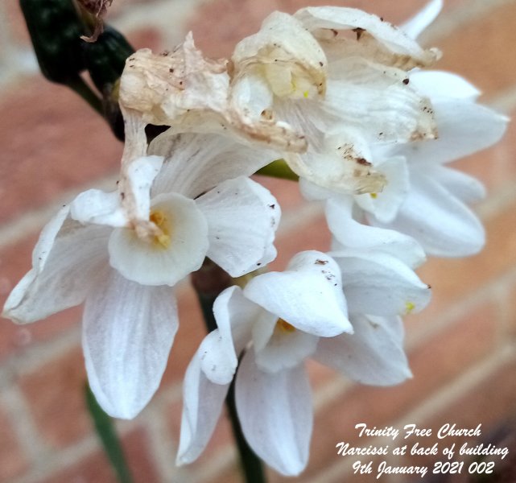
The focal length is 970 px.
Q1. Looking at this photo, what's the depth of the yellow flower center near (x=162, y=229)?
1: 108 mm
2: 42 mm
3: 174 mm
4: 68 mm
A1. 1: 108 mm

Q2. What's the length of the vector from the yellow flower center near (x=162, y=229) to the white narcissus flower near (x=286, y=347)?
1: 26 mm
2: 46 mm
3: 83 mm
A2. 1: 26 mm

Q3. Which one is more in the foreground, the spot at (x=83, y=286) or the spot at (x=3, y=201)?
1: the spot at (x=83, y=286)
2: the spot at (x=3, y=201)
A3. 1: the spot at (x=83, y=286)

Q4. Tell me how far it is between the white petal near (x=126, y=341) and the spot at (x=3, y=201).
1: 222 mm
2: 74 mm
3: 128 mm
4: 384 mm
A4. 2: 74 mm

Q5. I'm wondering how far the spot at (x=413, y=117) is from the spot at (x=83, y=286).
1: 42 mm
2: 14 mm
3: 24 mm
A5. 1: 42 mm

Q6. What's the depth of the white petal near (x=126, y=341) in this frame?
1: 110 mm
2: 173 mm
A6. 1: 110 mm

Q7. Need depth of the white narcissus flower near (x=286, y=347) from the camera.
1: 178 mm
2: 124 mm
3: 255 mm
A7. 2: 124 mm

Q8. Need depth of the spot at (x=413, y=117) from the camera.
1: 107 mm
2: 979 mm
3: 468 mm
4: 223 mm
A8. 1: 107 mm

